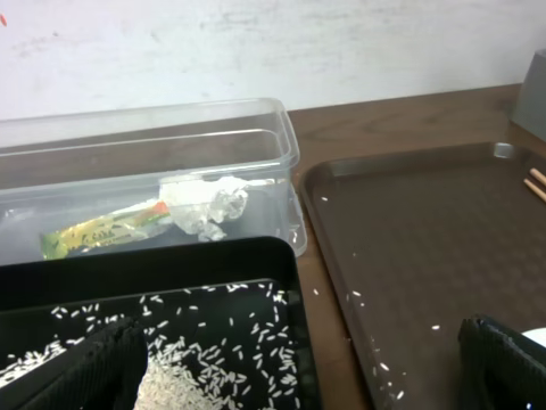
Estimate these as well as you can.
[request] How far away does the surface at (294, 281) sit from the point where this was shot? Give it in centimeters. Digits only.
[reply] 28.7
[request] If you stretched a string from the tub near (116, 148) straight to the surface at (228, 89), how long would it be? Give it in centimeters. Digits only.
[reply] 23.4
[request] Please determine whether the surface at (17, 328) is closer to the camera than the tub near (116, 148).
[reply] yep
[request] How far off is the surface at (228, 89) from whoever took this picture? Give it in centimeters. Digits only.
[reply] 57.3
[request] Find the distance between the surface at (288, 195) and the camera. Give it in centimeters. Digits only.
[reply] 30.7
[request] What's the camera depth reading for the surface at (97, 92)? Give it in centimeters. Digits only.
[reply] 54.6
